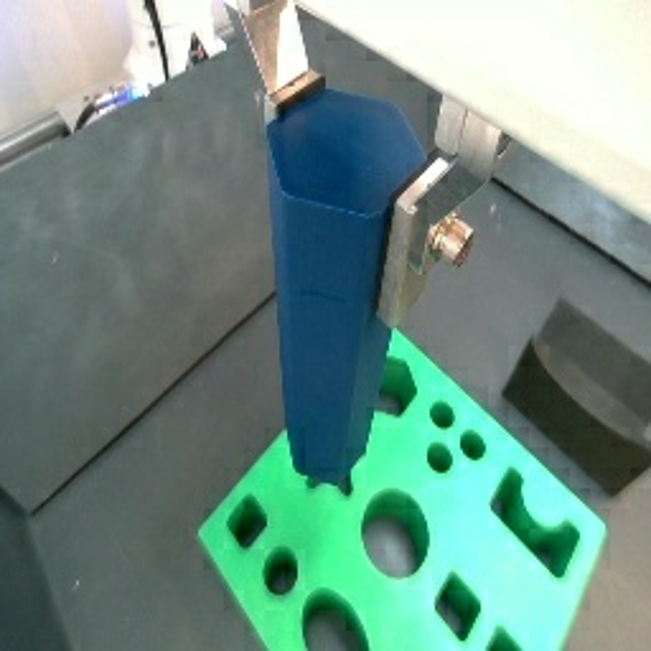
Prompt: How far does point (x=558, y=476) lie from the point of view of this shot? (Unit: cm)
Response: Depth: 37.4 cm.

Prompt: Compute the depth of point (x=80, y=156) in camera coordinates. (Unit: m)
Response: Depth: 0.347 m.

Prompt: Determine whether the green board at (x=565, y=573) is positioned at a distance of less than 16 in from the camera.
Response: yes

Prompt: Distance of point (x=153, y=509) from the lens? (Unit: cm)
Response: Estimated at 36.4 cm.

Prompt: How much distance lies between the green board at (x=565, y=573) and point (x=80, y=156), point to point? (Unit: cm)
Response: ~46.8 cm

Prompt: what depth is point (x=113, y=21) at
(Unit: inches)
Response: It's roughly 28.6 in from the lens.

